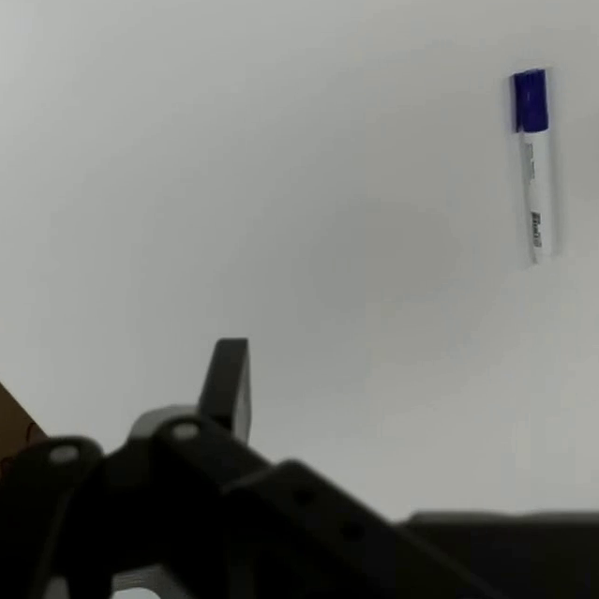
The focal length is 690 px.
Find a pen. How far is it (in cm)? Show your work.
Pixel: (535, 166)
Edges: (527, 70), (542, 258)
Span in pixels = √((542 - 527)² + (258 - 70)²) = 189 px
Physical span ≈ 12.8 cm
Distance = focal length · physical span / span in pixels = 690 · 12.8 / 189 = 46.7 cm
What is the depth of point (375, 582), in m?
0.074
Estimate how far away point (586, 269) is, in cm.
49.8
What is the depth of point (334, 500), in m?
0.092
